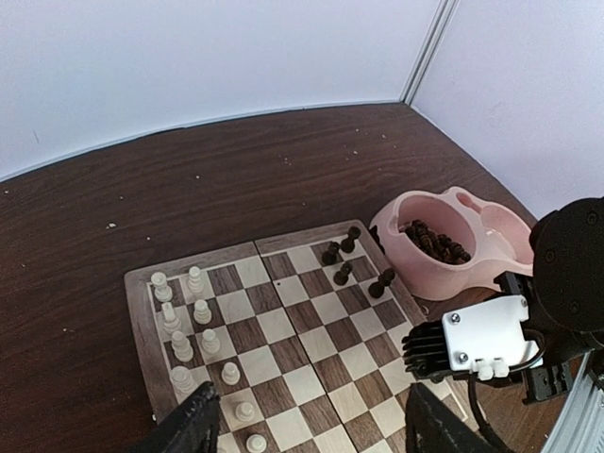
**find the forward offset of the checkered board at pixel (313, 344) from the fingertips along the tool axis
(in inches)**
Roughly 6.0in ahead of the tips.

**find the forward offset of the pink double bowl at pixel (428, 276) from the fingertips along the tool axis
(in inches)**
Roughly 9.6in ahead of the tips.

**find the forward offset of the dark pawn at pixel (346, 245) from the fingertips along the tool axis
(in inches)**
Roughly 10.3in ahead of the tips.

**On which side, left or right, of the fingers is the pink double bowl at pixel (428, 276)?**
The answer is right.

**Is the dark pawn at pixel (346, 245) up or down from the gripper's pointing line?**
Shift down.

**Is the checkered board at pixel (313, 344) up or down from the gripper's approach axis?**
Move the gripper down.

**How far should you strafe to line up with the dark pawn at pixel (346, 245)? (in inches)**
1.5in right, roughly.

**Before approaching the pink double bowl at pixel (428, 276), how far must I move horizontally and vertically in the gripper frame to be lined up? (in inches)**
It's 5.4in right and 4.1in down.

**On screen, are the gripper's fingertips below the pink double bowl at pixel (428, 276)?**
Yes.

